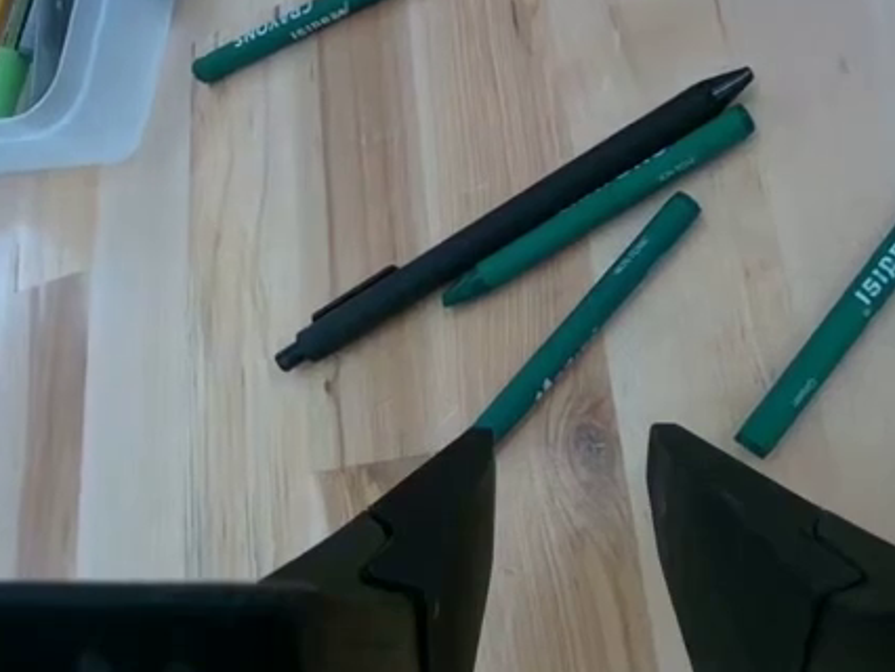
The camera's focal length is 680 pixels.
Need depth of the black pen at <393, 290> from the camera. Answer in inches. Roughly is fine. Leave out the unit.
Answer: 7
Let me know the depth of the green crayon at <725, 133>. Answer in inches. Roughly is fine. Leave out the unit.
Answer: 6
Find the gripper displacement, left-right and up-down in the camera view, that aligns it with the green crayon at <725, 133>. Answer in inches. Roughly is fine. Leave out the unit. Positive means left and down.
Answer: (-2, -2)
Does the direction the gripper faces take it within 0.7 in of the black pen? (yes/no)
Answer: No.
